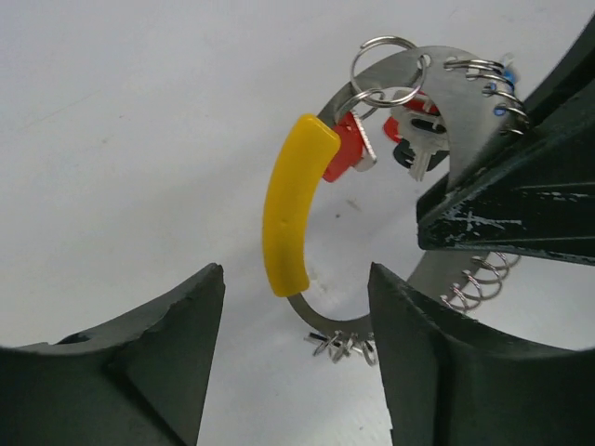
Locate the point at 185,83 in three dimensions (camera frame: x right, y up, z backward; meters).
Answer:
(-0.103, 0.132, -0.333)

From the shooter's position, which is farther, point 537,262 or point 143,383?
point 537,262

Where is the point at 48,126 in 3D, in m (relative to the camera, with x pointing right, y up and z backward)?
(-0.220, 0.088, -0.318)

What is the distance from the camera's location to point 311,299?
0.29 metres

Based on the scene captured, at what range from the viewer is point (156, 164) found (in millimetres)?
312

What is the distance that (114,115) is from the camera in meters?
0.32

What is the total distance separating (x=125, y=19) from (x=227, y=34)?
0.10 meters

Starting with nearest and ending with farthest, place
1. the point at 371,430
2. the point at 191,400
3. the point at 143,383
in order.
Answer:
the point at 143,383 → the point at 191,400 → the point at 371,430

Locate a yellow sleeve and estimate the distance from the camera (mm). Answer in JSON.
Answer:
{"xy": [293, 195], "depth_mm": 132}

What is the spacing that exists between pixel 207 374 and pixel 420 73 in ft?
0.40

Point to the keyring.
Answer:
(318,321)

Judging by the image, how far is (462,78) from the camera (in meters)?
0.12

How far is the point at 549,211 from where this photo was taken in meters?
0.12

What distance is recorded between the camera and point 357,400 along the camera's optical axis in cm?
26.8

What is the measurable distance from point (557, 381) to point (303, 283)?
4.46 inches

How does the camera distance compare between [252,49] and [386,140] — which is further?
[252,49]

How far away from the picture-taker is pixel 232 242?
0.29 meters

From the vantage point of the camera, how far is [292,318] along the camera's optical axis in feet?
0.92

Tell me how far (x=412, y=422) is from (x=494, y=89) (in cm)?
10.3
